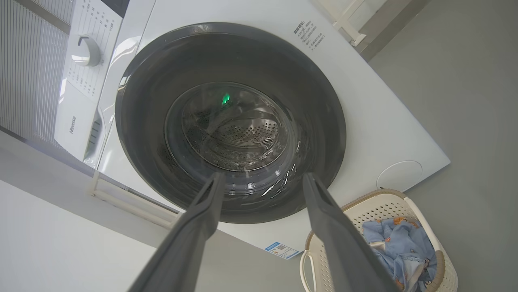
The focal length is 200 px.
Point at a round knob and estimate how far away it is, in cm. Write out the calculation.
Pixel: (85, 51)
Edge pixels: (85, 35), (85, 65)
Span in the image = 65 - 35 = 30 px
Actual span ≈ 5.4 cm
Depth = focal length × actual span / span in the image = 200 × 5.4 / 30 = 36.0 cm
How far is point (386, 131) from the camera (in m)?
0.413
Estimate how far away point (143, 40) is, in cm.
34.3
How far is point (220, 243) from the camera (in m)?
1.227
